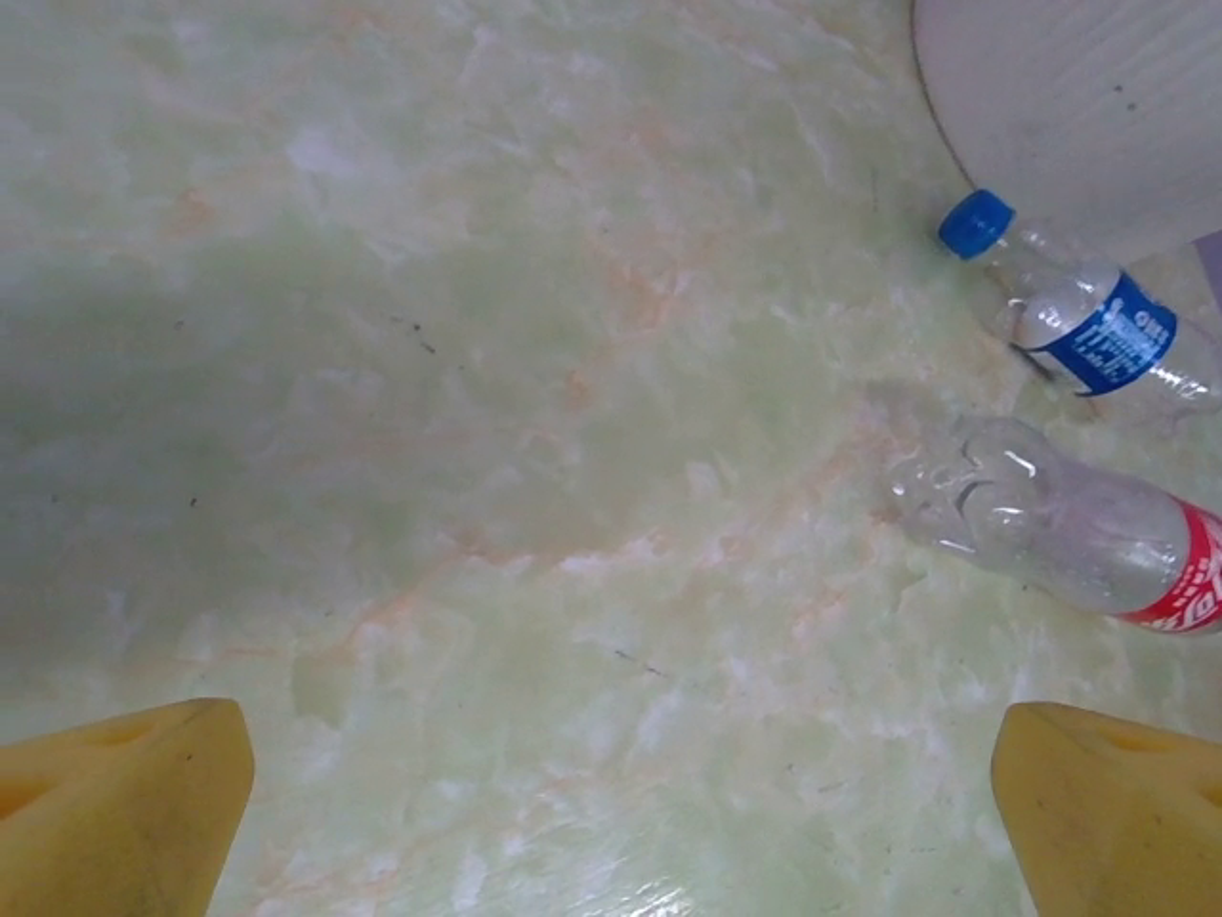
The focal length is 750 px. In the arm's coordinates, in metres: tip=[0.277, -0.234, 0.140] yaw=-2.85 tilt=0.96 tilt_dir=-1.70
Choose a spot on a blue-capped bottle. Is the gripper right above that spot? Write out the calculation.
Blue-capped bottle: at (1091, 329)
Where the gripper would land: (382, 703)
Offset right in the picture ≈ 0.298 m
Offset up in the picture ≈ 0.174 m
Picture right, in the arm's axes = (cos(yaw), sin(yaw)) = (cos(-2.85), sin(-2.85)) = (-0.958, -0.287)
Picture up, in the arm's axes = (-sin(yaw), cos(yaw)) = (0.287, -0.958)
Move = offset right * picture right + offset up * picture up = 0.298 * (-0.958, -0.287) + 0.174 * (0.287, -0.958) = (-0.236, -0.252) m
New position = tip + move = (0.277, -0.234) + (-0.236, -0.252) = (0.041, -0.486) m
Length of the move = sqrt((-0.236)^2 + (-0.252)^2) = 0.345 m
Lined up (within 0.02 m)? 0.345 >= 0.02, so no
